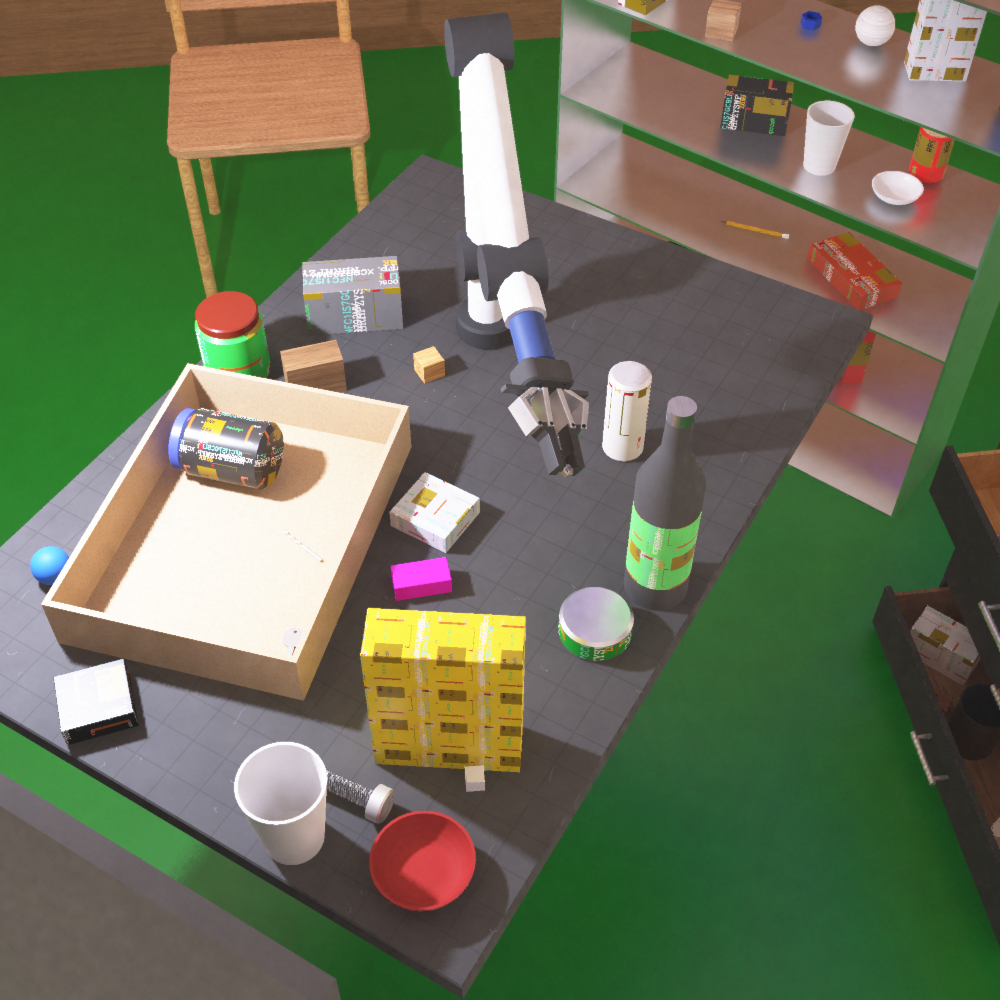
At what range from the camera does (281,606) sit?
1.560 m

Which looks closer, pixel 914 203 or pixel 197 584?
pixel 197 584

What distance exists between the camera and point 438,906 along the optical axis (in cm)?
129.4

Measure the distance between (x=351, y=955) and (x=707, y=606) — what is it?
963 millimetres

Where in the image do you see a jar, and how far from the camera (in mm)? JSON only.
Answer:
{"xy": [226, 447], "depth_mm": 1623}

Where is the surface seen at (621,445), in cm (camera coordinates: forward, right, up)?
(168.9, 15.4, 6.9)

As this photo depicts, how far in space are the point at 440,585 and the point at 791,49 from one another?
131.0cm

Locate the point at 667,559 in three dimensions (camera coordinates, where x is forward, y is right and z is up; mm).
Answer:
(1488, 187, -67)

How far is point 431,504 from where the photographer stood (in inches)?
64.18

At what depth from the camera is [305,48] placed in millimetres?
3125

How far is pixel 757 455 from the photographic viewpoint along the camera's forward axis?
1.723 m

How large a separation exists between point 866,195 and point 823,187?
0.256 ft

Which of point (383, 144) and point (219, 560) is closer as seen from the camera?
point (219, 560)

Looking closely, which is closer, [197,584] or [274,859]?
[274,859]

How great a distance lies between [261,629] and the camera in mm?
1539

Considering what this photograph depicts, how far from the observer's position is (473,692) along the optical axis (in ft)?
4.290

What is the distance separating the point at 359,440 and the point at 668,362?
443 mm

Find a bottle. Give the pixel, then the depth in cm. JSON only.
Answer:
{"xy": [666, 515], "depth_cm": 143.1}

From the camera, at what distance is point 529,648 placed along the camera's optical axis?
5.005 ft
